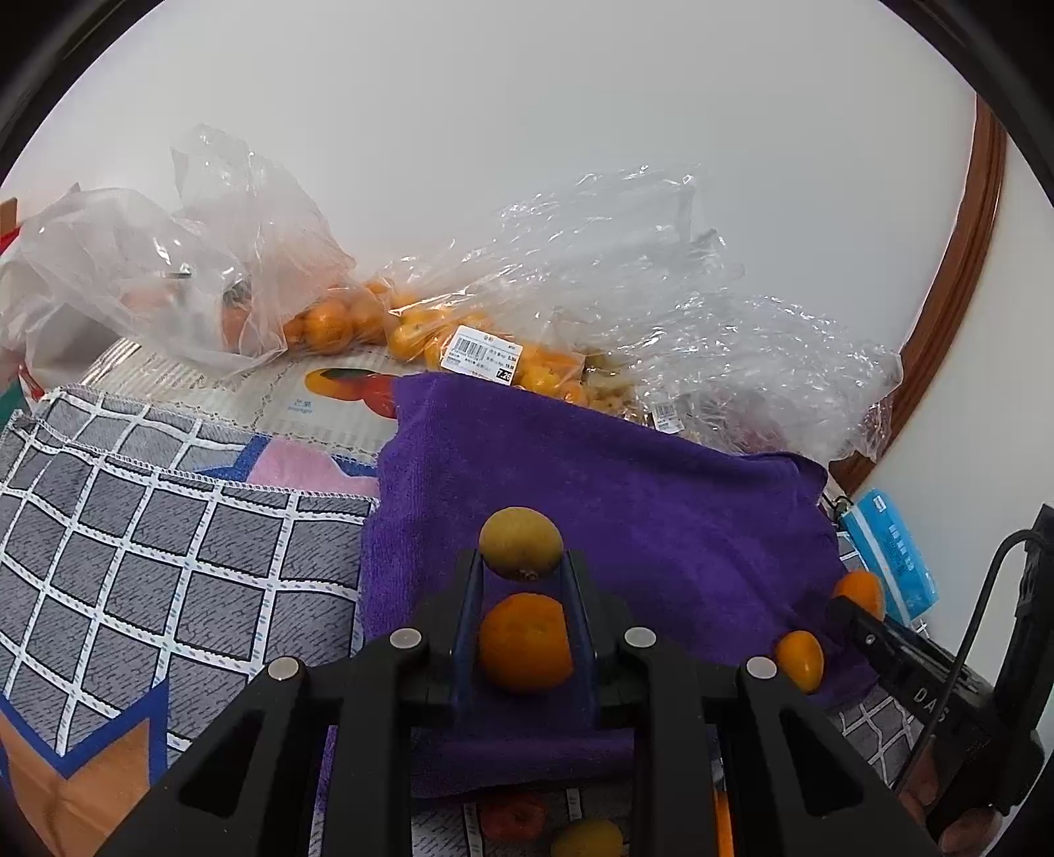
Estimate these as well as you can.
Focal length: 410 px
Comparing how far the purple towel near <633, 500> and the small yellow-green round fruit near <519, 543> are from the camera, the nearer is the small yellow-green round fruit.
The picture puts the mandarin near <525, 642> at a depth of 135 mm.
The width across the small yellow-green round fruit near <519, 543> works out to 25 mm.
